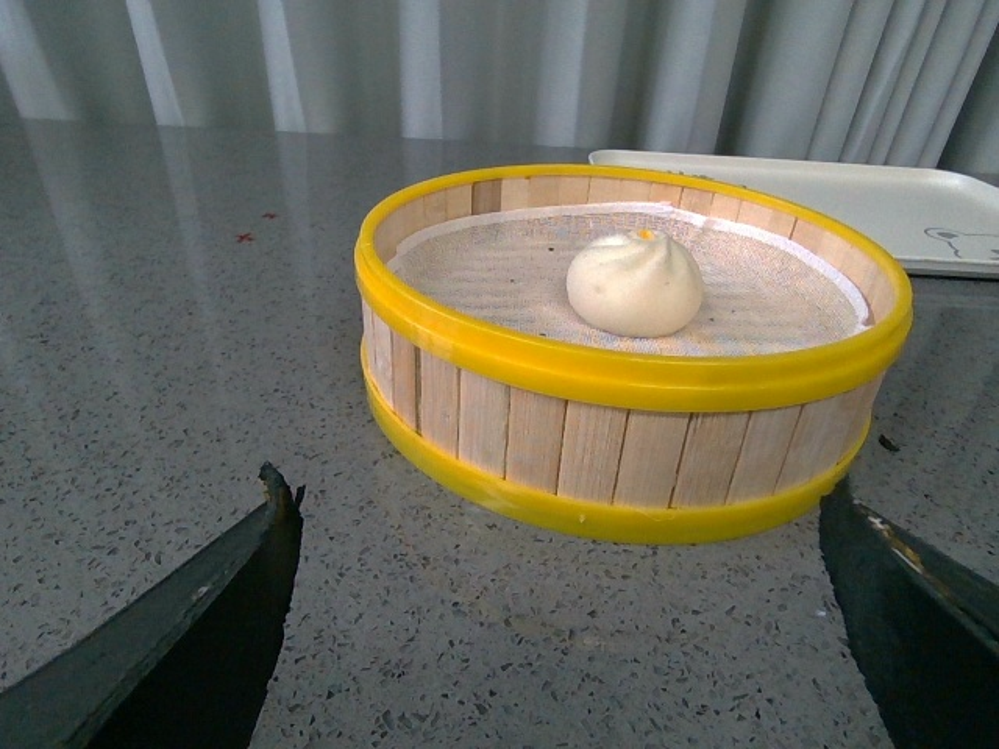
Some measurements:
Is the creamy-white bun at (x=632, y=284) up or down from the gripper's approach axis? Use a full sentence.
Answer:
In the end effector's frame, pointing straight at the creamy-white bun at (x=632, y=284) requires the gripper to move down.
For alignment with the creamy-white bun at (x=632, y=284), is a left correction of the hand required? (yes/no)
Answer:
no
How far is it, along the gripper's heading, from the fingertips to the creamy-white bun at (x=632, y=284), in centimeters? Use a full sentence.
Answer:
Along the tool axis, the creamy-white bun at (x=632, y=284) sits beyond the tool tip by 16.0 centimeters.
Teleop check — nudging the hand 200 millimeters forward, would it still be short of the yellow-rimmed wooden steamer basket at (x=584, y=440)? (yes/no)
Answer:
no
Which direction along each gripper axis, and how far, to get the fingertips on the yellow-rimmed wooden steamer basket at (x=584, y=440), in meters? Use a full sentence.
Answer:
The fingertips will meet the yellow-rimmed wooden steamer basket at (x=584, y=440) after a gripper-frame move of 0.016 meters right, 0.036 meters down and 0.073 meters forward.
